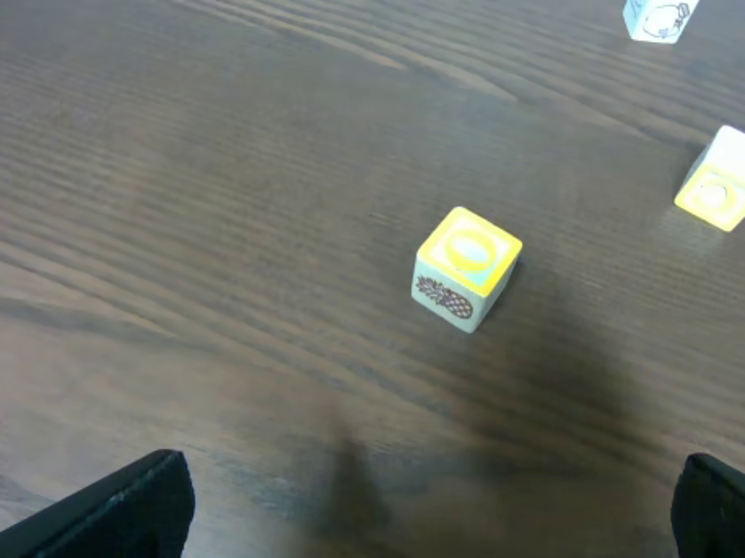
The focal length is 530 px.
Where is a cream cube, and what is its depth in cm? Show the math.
Location: (657, 26)
Edges: (625, 21), (687, 21)
Apparent size = 687 - 625 = 62 px
True size ~ 3.5 cm
Distance = focal length * true size / apparent size = 530 * 3.5 / 62 = 29.9 cm
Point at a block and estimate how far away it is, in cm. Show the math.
Location: (469, 251)
Edges: (433, 311), (490, 224)
Apparent size = sqrt((490 - 433)**2 + (311 - 224)**2) = 104 px
True size ~ 4.0 cm
Distance = focal length * true size / apparent size = 530 * 4.0 / 104 = 20.4 cm
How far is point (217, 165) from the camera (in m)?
0.239
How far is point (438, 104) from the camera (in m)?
0.275
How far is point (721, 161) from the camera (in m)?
0.232
